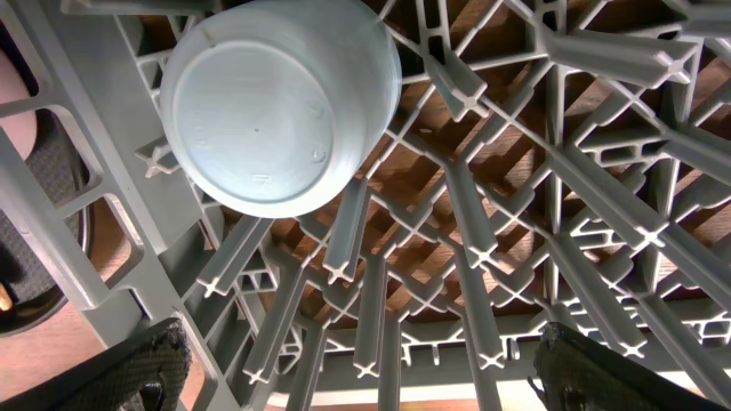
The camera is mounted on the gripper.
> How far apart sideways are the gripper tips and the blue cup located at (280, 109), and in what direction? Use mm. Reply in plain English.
21 mm left to line up with the blue cup located at (280, 109).
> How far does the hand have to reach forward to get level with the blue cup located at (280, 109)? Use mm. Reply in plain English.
Approx. 25 mm.
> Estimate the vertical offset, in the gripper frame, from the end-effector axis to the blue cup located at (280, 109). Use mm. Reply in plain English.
You need 54 mm up.
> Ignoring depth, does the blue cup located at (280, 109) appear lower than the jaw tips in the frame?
No.
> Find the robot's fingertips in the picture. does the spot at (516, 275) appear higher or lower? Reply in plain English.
In the picture, the spot at (516, 275) appears higher than the robot's fingertips.
